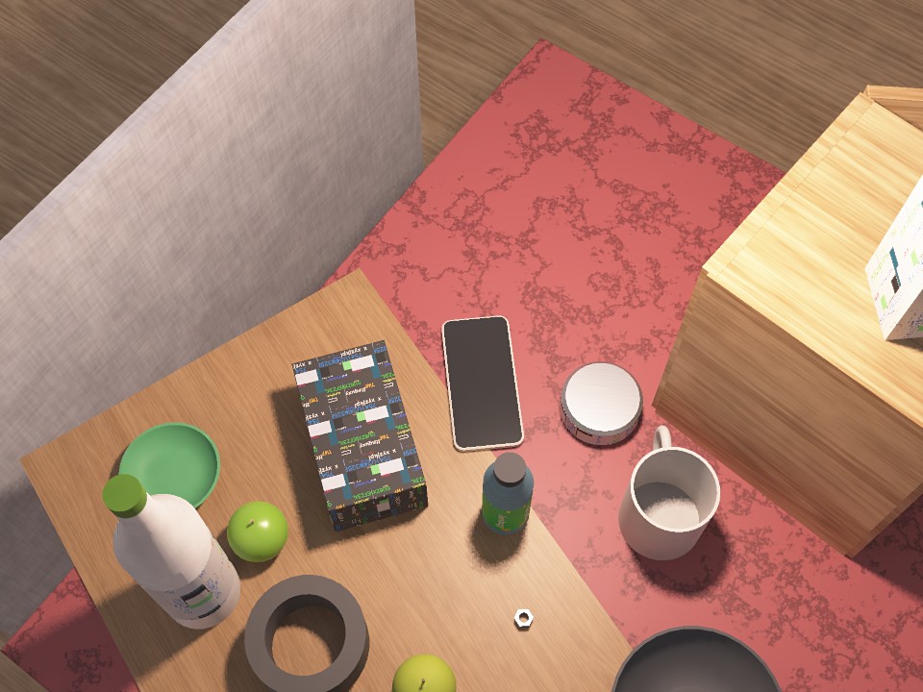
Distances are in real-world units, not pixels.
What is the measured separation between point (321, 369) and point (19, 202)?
120.3 cm

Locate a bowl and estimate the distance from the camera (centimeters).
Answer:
(174, 461), 121.4 centimeters

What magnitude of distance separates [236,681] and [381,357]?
0.35 meters

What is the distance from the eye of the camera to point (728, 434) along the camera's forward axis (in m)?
1.16

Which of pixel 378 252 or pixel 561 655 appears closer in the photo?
pixel 561 655

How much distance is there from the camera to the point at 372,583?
116.1 cm

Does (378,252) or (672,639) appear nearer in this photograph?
(672,639)

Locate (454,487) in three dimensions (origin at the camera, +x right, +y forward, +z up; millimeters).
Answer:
(-7, 1205, -147)

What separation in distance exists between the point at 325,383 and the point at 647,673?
424mm

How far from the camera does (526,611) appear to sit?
44.87 inches

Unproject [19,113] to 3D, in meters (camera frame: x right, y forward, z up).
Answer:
(-0.846, 2.232, 0.445)

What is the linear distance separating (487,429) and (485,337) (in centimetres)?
10.7

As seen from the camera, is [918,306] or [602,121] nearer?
[918,306]

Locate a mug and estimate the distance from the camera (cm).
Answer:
(668, 500), 119.6 cm

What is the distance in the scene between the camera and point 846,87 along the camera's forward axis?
7.390ft

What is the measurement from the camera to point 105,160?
1214 mm

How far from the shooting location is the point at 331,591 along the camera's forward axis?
3.639 ft

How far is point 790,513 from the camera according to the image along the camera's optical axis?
1.19 metres

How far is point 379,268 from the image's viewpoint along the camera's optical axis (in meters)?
1.32
